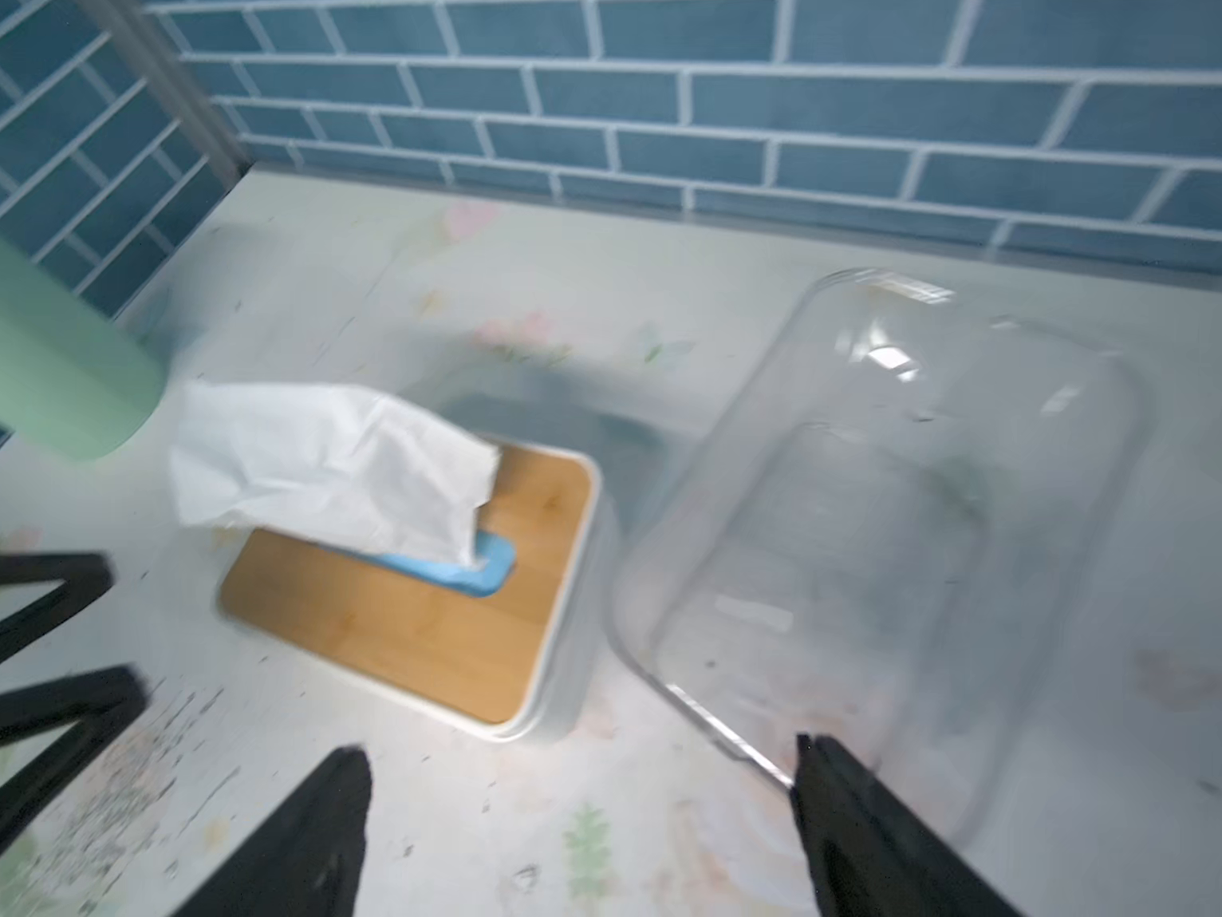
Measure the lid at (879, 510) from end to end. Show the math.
Actual span ≈ 29.1 cm
Endpoints: (766, 771), (971, 301)
Span in pixels = √((971 − 766)² + (771 − 301)²) = 513 px
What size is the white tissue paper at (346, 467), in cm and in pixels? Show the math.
Actual span ≈ 12.7 cm
Endpoints: (174, 440), (490, 490)
Span in pixels = √((490 − 174)² + (490 − 440)²) = 320 px
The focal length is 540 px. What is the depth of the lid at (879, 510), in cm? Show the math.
Distance from the camera = focal length × actual span ÷ span in pixels = 540 × 29.1 ÷ 513 = 30.6 cm
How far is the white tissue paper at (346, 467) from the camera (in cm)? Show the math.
Distance from the camera = focal length × actual span ÷ span in pixels = 540 × 12.7 ÷ 320 = 21.4 cm
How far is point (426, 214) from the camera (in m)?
0.509
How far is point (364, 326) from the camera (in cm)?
45.3
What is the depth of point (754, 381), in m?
0.344
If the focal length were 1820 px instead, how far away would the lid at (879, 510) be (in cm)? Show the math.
Distance from the camera = focal length × actual span ÷ span in pixels = 1820 × 29.1 ÷ 513 = 103.2 cm
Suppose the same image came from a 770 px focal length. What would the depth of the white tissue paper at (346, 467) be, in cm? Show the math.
Distance from the camera = focal length × actual span ÷ span in pixels = 770 × 12.7 ÷ 320 = 30.6 cm
